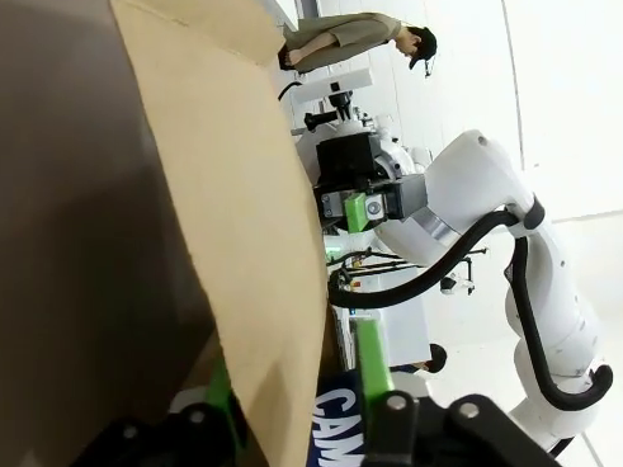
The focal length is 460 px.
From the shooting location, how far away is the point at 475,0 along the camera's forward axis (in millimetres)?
3395

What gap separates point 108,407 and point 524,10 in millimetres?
4223

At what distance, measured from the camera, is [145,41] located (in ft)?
0.30

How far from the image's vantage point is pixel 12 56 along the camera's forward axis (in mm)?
135

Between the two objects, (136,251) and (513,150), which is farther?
(513,150)

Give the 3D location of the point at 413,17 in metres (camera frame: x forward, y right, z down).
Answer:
(3.523, 0.868, -1.822)

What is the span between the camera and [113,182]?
0.21 metres

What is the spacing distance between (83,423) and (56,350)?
0.03 metres

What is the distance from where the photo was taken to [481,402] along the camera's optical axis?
104mm

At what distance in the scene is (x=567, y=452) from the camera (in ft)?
8.98

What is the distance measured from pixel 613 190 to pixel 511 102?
133.8 cm

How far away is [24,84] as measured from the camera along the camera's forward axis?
0.14 m

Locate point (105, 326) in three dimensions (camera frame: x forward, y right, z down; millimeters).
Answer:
(191, -93, 43)

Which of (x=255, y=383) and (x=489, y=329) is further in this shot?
(x=489, y=329)

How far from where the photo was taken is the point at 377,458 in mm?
91

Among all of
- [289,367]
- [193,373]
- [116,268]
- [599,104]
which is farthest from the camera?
[599,104]

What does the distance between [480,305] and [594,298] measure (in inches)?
53.68

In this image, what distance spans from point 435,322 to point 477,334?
0.44m

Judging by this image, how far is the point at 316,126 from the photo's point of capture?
47.0cm

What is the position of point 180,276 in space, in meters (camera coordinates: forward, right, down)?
(0.283, -0.083, 0.027)

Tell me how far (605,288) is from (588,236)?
2.098 feet

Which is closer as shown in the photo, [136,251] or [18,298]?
[18,298]

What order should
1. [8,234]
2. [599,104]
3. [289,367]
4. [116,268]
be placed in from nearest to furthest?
[8,234] < [289,367] < [116,268] < [599,104]
